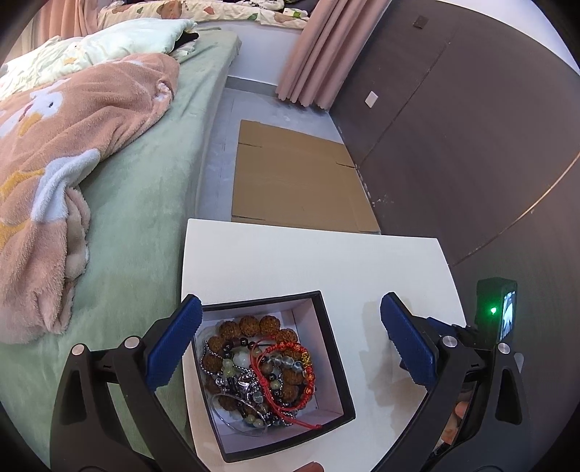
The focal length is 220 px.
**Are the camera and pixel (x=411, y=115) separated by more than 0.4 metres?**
Yes.

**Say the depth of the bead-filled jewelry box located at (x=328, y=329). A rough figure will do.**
0.17 metres.

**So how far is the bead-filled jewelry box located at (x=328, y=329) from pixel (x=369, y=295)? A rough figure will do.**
0.12 metres.

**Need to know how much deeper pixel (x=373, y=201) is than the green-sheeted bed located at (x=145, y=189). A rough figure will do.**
0.87 metres.

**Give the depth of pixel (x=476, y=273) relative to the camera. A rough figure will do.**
0.54 metres.

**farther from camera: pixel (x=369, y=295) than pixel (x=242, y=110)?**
No.

